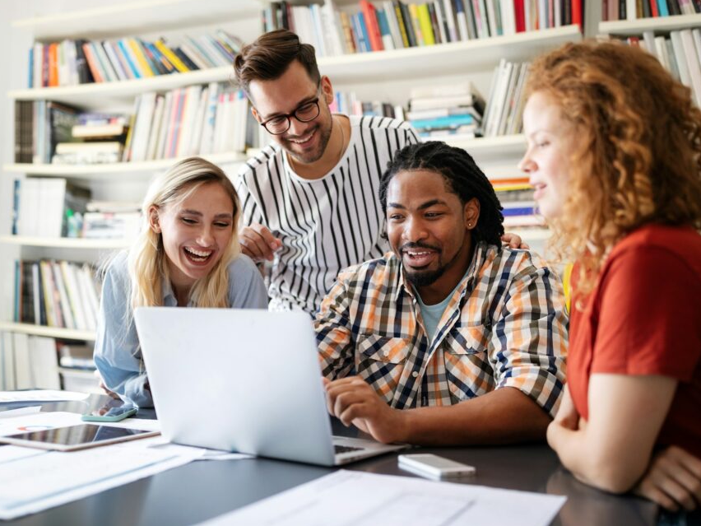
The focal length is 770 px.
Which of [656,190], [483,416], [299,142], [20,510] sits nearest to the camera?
[20,510]

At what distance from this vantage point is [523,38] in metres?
2.70

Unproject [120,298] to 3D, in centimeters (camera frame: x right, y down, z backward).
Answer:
(-59, 9, -194)

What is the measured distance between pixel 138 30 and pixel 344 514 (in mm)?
3418

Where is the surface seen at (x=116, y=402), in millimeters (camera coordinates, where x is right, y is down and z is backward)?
(-531, 316, -1719)

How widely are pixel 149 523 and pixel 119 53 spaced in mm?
3193

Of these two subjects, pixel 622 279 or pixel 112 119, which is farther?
pixel 112 119

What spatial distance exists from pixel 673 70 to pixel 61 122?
2770 mm

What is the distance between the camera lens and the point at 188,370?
1.13 metres

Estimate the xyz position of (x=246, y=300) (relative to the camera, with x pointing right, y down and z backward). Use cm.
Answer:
(-28, 10, -205)

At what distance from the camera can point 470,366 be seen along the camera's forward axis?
1.52 metres

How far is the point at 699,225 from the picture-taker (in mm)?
1032

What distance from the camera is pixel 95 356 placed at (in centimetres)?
190

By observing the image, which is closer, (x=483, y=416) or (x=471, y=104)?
(x=483, y=416)

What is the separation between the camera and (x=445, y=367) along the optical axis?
61.2 inches

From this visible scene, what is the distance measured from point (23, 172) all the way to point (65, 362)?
980 mm

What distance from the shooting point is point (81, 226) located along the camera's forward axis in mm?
3661

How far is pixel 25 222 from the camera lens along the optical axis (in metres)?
3.77

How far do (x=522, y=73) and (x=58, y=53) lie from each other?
2.29 meters

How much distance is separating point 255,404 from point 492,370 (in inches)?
23.8

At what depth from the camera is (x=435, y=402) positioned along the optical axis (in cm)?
154

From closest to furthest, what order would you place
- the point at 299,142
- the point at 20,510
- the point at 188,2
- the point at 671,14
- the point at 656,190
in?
1. the point at 20,510
2. the point at 656,190
3. the point at 299,142
4. the point at 671,14
5. the point at 188,2

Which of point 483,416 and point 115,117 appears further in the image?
point 115,117
